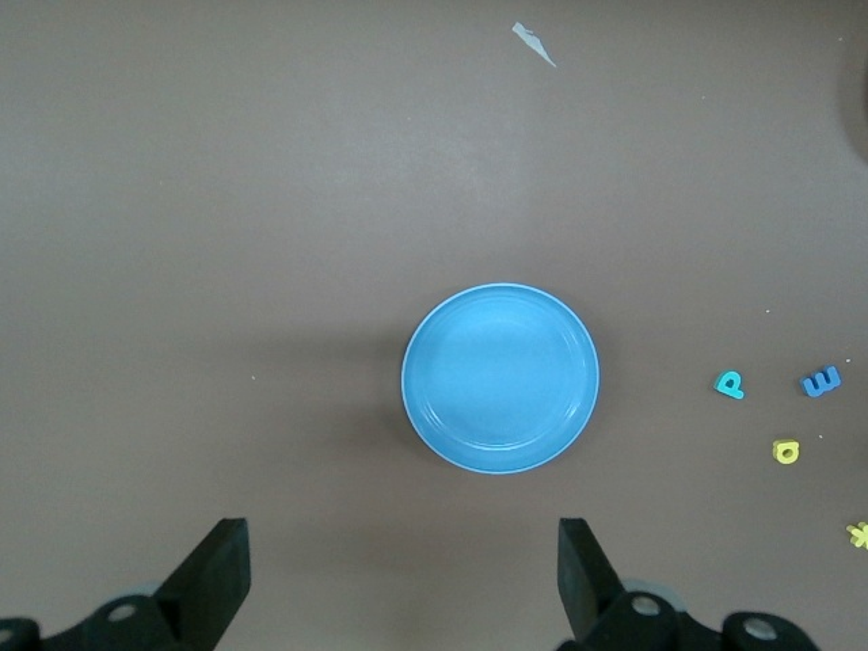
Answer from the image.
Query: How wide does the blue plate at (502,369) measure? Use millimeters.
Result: 196
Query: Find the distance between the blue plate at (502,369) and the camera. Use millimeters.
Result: 538
